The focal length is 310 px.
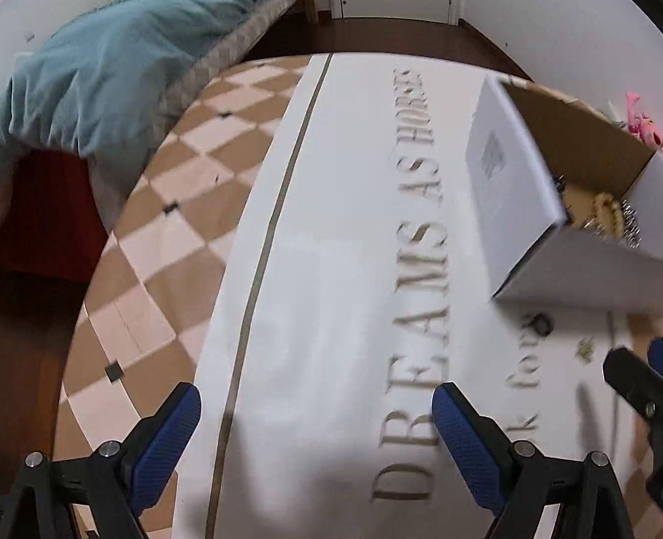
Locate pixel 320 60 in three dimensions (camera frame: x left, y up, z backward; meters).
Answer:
(0.009, 0.250, -0.300)

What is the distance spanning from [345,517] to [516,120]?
0.202 metres

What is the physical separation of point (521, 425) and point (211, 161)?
0.270m

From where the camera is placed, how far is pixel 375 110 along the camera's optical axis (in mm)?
235

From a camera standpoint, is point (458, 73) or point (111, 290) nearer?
point (111, 290)

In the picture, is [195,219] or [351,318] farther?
[195,219]

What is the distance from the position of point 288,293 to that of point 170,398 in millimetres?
83

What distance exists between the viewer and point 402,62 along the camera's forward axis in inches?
11.38

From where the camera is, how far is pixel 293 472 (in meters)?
0.114

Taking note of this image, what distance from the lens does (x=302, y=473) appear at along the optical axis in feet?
0.373

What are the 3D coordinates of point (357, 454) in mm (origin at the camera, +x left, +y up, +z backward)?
(-13, -82, -117)

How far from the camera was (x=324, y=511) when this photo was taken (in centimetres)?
10.4

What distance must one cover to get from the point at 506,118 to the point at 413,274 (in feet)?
0.326

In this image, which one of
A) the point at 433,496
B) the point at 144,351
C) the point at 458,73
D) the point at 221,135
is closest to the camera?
the point at 433,496

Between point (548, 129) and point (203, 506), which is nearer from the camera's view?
point (203, 506)

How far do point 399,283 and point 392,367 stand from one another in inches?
1.75

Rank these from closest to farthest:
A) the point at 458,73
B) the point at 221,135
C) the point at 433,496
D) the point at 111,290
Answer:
the point at 433,496, the point at 111,290, the point at 221,135, the point at 458,73

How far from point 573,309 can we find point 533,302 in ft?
0.112

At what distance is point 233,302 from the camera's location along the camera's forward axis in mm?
157

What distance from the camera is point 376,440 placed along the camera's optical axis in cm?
12.0

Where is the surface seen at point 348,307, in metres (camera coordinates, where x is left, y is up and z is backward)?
(-0.009, -0.019, -0.152)

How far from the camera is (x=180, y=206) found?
197 millimetres

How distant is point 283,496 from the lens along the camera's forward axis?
0.108 metres
